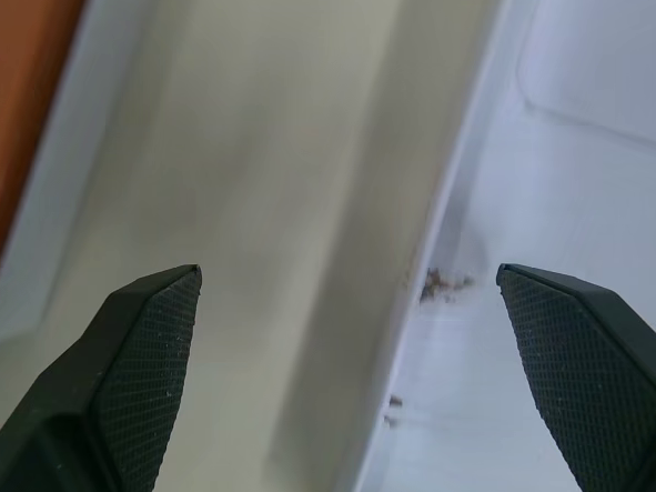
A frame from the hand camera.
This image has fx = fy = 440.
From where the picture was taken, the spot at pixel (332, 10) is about 122 mm away.
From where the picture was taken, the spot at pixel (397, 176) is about 121 mm away.
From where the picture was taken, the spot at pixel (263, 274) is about 120 mm away.
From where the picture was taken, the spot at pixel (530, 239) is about 118 mm away.
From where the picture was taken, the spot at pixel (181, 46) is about 118 mm away.
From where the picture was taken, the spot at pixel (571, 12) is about 119 mm away.
